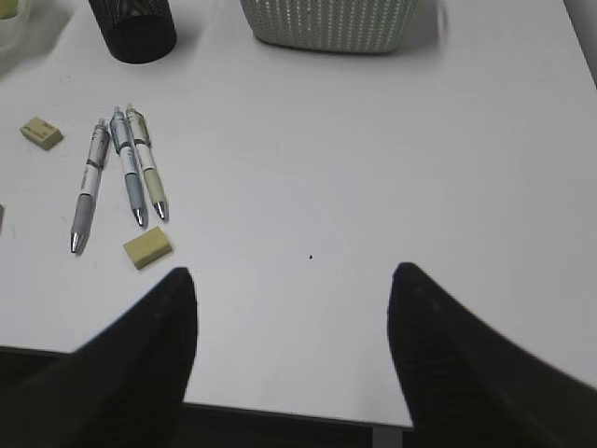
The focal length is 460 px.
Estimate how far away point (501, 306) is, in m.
0.327
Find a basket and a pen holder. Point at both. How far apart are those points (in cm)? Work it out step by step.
Basket: at (324, 25), depth: about 45.4 cm
Pen holder: at (137, 27), depth: about 44.9 cm
Difference in the image plane: about 18.2 cm
Depth difference = 45.4 - 44.9 = 0.5 cm
Total distance = sqrt(difference in the image plane^2 + depth difference^2) = sqrt(18.2^2 + 0.5^2) = 18.2 cm
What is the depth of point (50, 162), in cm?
40.4
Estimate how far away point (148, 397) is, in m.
0.084
